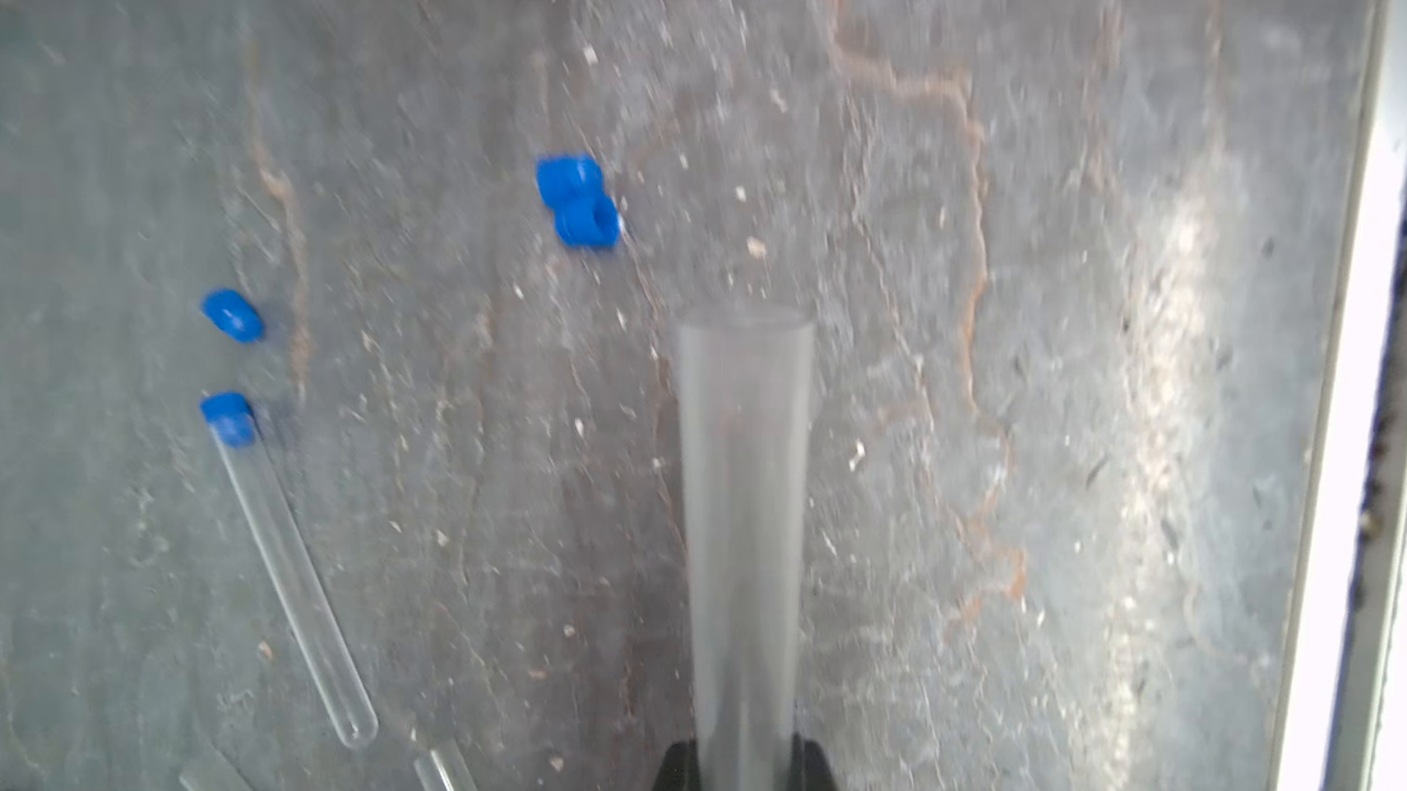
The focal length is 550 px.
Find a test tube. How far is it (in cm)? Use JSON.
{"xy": [225, 410], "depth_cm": 24.8}
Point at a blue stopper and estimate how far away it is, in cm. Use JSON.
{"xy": [225, 307], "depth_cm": 24.7}
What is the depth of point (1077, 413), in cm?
15.9
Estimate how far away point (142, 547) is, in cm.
27.9
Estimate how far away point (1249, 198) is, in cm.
14.8
